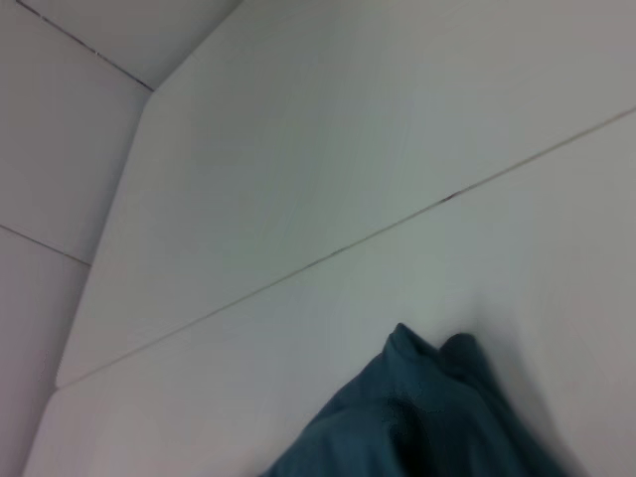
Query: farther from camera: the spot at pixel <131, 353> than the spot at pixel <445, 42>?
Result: Yes.
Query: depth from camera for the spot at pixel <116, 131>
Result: The depth is 112.4 cm.
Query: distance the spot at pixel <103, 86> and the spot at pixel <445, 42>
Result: That's roughly 81.4 cm.
